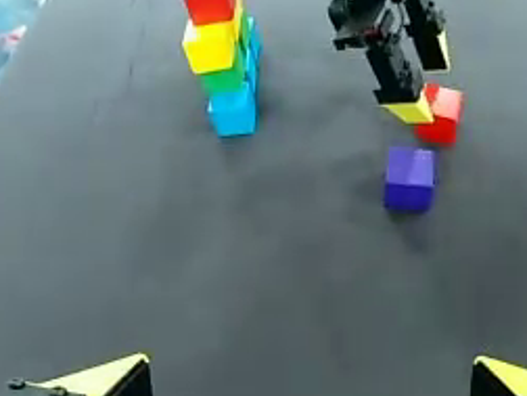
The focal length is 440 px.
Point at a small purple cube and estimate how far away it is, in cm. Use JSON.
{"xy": [410, 166], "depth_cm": 28.0}
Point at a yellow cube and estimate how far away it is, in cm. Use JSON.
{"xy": [212, 45], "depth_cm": 28.4}
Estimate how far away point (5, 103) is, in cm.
42.2
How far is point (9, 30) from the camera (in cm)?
166.1
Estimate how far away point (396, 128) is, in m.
0.34
